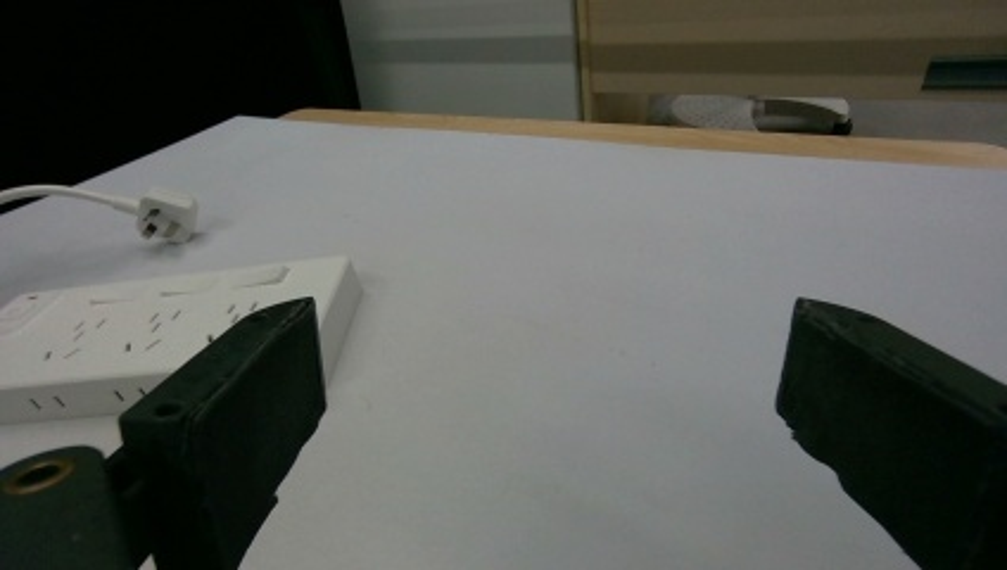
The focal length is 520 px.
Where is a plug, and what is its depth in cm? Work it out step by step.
Position in the image: (169, 207)
Opposite edges: (164, 238), (169, 190)
Apparent size = √((169 - 164)² + (238 - 190)²) = 48 px
Physical size ≈ 3.6 cm
Distance from the camera = focal length · physical size / apparent size = 520 · 3.6 / 48 = 39.0 cm
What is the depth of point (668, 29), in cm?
127.9
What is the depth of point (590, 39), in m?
1.383
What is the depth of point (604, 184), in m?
0.375
